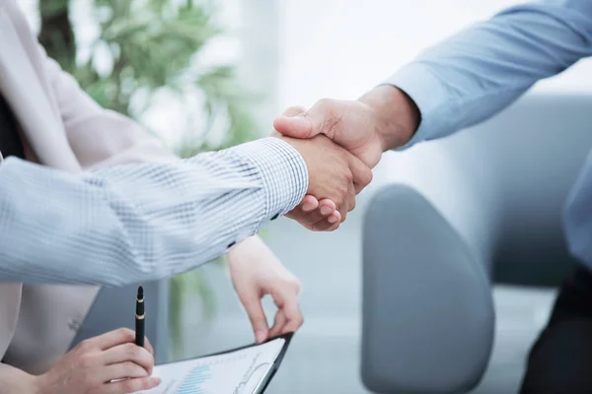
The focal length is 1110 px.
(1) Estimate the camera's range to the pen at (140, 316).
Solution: Estimated at 147.9 cm.
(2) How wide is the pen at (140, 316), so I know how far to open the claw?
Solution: About 1.0 cm.
